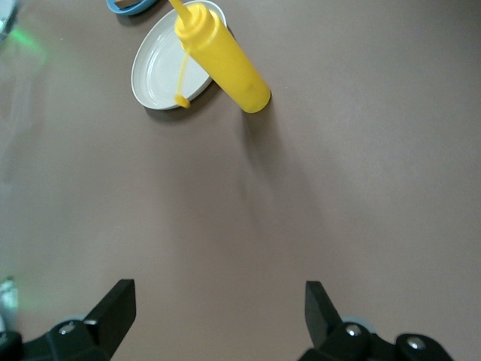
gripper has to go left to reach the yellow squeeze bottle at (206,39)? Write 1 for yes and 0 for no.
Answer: 1
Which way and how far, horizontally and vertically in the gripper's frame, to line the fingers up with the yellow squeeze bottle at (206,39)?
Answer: You'd move 0.8 in left and 7.0 in up.
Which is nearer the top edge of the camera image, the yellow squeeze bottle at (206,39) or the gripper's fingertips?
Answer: The yellow squeeze bottle at (206,39) is closer to the top edge than the gripper's fingertips.
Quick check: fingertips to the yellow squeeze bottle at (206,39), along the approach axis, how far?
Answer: About 4.9 in, forward only.
